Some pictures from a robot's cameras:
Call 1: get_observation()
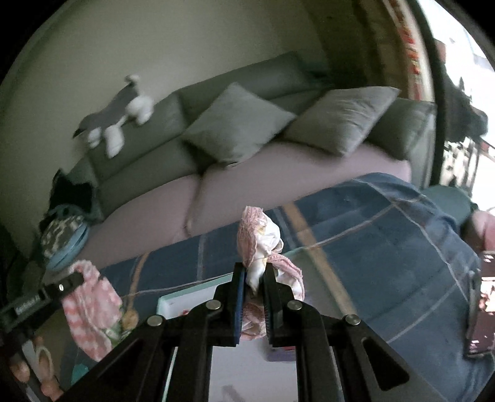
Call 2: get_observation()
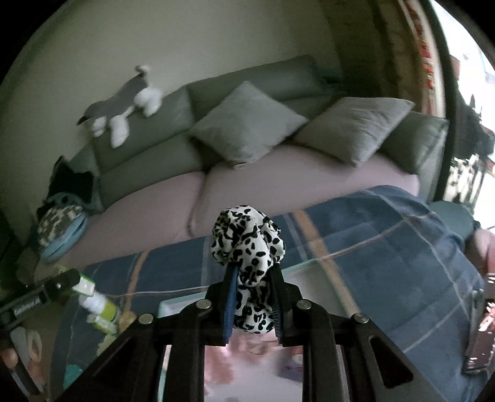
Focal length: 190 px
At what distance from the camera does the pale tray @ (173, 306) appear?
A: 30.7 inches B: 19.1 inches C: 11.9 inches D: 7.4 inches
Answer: C
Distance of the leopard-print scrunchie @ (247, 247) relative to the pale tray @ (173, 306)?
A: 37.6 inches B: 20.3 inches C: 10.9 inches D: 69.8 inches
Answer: C
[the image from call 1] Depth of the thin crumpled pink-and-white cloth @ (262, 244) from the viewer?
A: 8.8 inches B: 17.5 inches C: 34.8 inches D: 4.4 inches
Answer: D
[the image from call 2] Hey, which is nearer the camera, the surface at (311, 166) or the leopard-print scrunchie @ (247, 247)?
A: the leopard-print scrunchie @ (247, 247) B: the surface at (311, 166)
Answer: A
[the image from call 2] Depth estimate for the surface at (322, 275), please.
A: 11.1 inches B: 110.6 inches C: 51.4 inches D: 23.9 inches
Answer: A
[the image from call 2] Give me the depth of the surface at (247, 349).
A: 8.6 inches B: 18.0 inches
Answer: A
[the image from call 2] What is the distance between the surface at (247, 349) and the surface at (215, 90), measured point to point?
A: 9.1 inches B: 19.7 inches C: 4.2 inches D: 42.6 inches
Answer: D
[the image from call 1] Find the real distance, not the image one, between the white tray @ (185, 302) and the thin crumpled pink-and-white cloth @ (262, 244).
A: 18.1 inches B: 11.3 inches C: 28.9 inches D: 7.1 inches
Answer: B
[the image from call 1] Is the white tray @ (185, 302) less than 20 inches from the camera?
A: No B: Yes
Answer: B
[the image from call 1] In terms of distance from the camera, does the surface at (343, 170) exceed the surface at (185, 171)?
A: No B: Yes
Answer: A
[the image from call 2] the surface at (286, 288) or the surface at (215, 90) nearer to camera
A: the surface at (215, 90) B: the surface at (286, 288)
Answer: B
